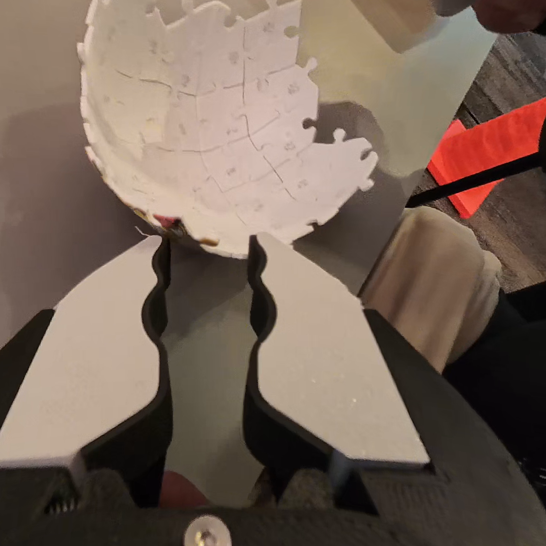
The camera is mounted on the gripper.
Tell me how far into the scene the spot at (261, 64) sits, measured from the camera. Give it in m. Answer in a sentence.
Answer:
Measured from the camera, the spot at (261, 64) is 0.176 m away.
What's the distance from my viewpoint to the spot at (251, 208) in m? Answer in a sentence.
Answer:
In camera coordinates, the spot at (251, 208) has a depth of 0.173 m.
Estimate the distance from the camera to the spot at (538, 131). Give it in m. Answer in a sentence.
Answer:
The camera sees the spot at (538, 131) at a depth of 1.321 m.
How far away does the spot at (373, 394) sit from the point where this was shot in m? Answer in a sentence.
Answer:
In camera coordinates, the spot at (373, 394) has a depth of 0.077 m.
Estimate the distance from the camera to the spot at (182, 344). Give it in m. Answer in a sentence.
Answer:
The z-distance from the camera to the spot at (182, 344) is 0.170 m.
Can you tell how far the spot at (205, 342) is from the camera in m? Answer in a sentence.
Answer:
From where the picture was taken, the spot at (205, 342) is about 0.177 m away.
